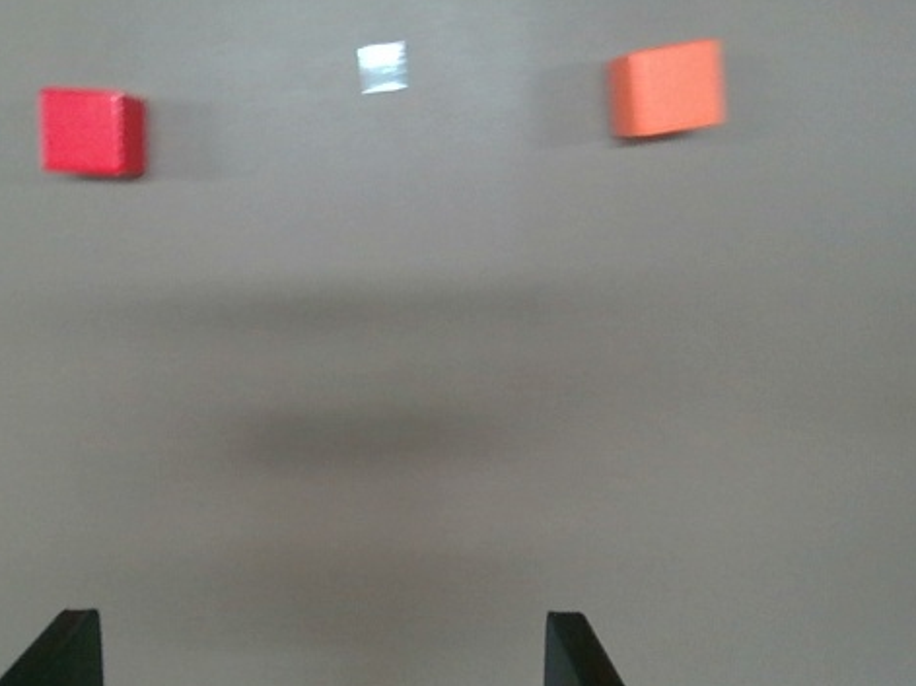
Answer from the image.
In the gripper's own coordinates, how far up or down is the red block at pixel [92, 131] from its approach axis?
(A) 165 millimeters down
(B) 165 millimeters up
B
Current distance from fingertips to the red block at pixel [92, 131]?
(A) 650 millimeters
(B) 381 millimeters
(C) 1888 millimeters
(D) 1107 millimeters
B
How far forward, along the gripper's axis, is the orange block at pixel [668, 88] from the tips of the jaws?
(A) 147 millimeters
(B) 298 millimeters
B
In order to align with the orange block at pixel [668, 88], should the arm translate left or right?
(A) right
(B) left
A
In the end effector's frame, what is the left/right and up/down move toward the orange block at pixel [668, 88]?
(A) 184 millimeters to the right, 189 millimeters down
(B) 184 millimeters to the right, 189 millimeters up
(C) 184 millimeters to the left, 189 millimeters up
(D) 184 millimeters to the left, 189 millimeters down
B
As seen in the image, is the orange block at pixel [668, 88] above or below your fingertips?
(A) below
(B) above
B
